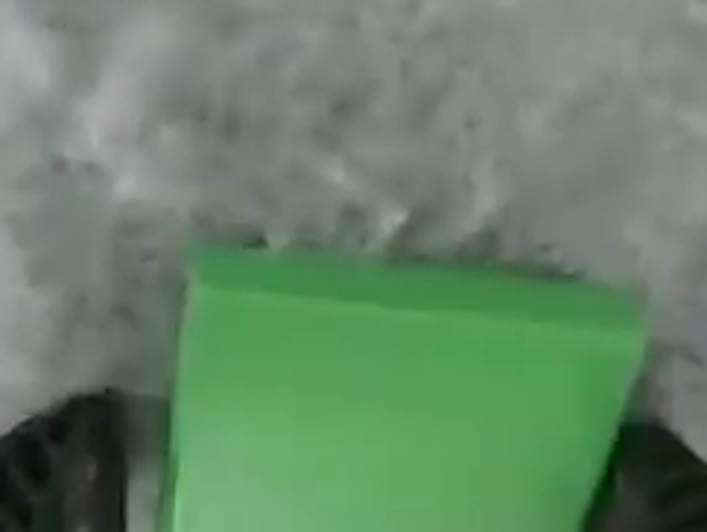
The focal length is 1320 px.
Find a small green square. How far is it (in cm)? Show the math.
Pixel: (390, 431)
Edges: (173, 438), (600, 478)
Apparent size = sqrt((600 - 173)**2 + (478 - 438)**2) = 429 px
Real size ~ 3.4 cm
Depth = focal length * real size / apparent size = 1320 * 3.4 / 429 = 10.5 cm
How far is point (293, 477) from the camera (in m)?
0.108
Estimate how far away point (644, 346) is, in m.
0.111
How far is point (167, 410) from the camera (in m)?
0.116
